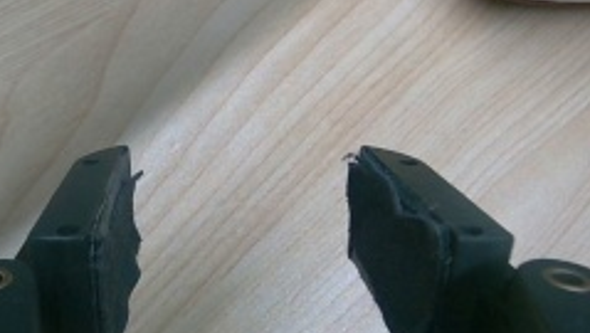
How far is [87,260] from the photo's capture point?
0.244 feet

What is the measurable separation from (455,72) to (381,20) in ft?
0.10

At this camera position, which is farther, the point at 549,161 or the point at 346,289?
the point at 549,161

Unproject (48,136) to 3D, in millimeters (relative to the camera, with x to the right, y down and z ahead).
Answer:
(-72, -9, 148)

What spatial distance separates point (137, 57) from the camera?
6.47 inches

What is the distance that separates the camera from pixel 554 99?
198 mm

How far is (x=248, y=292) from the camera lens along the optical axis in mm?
148

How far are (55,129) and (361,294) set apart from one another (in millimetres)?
101

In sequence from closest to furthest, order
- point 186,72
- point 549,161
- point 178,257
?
point 178,257
point 186,72
point 549,161

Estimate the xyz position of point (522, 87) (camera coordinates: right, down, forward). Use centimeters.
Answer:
(7.5, -2.6, 19.7)

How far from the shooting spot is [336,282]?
15.6 cm

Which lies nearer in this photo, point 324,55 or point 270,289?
point 270,289

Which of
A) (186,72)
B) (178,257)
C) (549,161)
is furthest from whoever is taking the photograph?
(549,161)

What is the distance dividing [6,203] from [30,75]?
0.133ft

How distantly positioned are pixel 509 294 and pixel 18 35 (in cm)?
15.0

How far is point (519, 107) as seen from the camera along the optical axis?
0.635ft

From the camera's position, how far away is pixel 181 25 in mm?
172

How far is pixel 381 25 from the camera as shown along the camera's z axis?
19.1 centimetres

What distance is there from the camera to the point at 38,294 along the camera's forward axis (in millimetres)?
68

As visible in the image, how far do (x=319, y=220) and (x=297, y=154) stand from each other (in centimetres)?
2.2

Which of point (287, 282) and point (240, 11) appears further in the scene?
point (240, 11)

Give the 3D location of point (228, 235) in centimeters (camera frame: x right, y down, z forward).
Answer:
(-1.9, 2.0, 15.3)

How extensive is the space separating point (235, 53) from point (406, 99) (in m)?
0.06
